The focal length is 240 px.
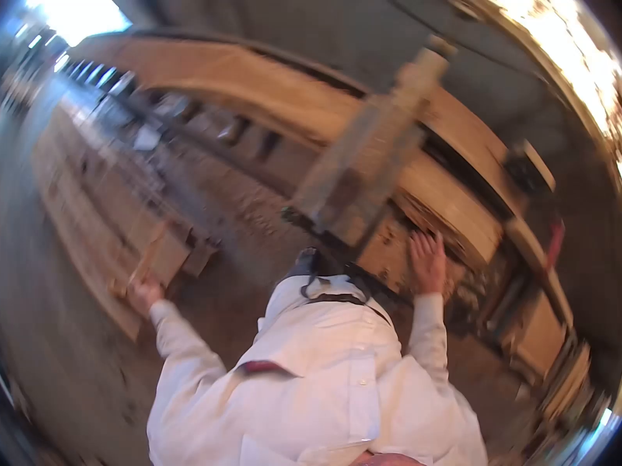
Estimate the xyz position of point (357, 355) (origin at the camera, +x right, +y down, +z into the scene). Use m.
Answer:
(0.062, 0.157, 0.273)

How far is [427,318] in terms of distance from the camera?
47.3 cm

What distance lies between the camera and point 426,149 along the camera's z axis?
0.56 m

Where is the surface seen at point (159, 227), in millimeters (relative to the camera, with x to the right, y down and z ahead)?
(-874, -44, 1178)

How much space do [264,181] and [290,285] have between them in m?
0.30

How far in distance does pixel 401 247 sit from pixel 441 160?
27.7 centimetres

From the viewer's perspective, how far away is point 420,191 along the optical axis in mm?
574

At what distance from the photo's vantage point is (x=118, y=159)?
1256mm

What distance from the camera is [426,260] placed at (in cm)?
54.7

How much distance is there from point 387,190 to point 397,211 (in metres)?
0.09

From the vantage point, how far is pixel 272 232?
5.049 feet

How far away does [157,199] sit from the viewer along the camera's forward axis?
1278 millimetres

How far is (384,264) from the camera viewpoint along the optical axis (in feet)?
2.07

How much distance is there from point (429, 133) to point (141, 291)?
983 millimetres

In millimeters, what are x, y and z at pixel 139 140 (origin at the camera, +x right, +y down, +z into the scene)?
(-1451, -822, 1542)

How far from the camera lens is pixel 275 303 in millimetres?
611
